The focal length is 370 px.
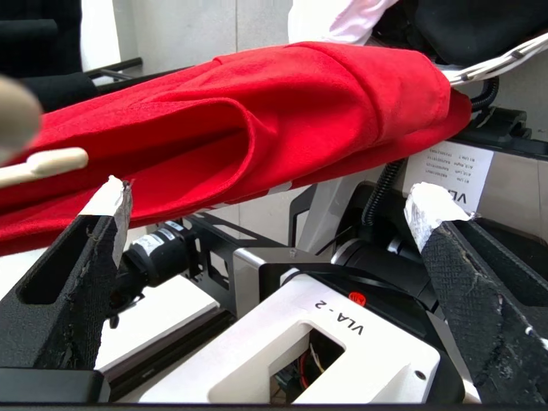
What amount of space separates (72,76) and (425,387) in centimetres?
62.6

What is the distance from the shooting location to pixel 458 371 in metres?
0.355

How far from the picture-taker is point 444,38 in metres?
0.400

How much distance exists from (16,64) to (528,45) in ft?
2.098

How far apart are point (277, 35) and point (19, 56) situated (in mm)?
658

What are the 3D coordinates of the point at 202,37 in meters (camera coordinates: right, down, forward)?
(-0.233, -0.545, 1.174)

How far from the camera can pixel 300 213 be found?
2.449 feet

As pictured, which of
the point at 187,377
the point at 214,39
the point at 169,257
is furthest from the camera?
the point at 214,39

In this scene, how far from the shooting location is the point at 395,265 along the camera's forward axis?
1.666 ft

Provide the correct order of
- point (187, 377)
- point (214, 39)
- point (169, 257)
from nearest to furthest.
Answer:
point (187, 377) < point (169, 257) < point (214, 39)

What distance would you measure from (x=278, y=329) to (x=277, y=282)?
10.7 centimetres

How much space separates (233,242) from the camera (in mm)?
523

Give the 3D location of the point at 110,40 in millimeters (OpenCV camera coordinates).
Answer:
(-627, -635, 1356)

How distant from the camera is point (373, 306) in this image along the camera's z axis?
415mm

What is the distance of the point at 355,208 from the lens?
0.646 metres

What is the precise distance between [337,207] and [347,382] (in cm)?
35.1

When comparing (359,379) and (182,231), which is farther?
(182,231)

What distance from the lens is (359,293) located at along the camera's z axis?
43.2 centimetres

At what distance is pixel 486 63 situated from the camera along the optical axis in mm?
385

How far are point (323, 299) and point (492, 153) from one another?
271mm

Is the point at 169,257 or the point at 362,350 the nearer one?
the point at 362,350

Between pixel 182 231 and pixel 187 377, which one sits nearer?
pixel 187 377

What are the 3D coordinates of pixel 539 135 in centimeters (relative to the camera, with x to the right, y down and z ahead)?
(43.2, -11.5, 63.8)
